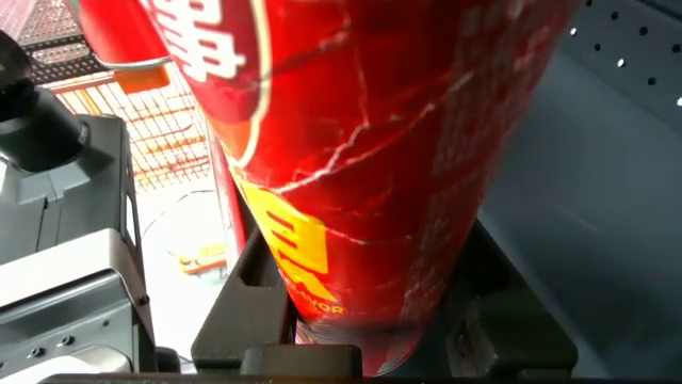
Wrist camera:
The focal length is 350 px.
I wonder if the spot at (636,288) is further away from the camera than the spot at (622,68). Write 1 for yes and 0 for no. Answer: 0
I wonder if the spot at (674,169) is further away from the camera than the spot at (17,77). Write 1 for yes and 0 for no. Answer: 0
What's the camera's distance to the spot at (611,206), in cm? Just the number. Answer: 23.1
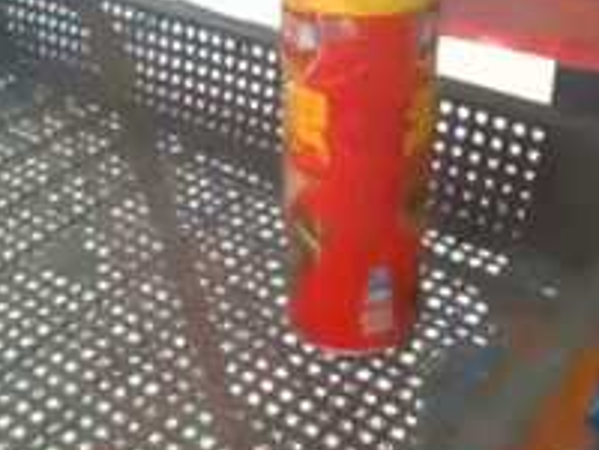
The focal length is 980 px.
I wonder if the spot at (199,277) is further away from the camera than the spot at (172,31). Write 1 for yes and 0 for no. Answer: 0
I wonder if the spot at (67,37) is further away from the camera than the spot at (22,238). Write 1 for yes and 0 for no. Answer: 1
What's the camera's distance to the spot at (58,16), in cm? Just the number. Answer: 67.6
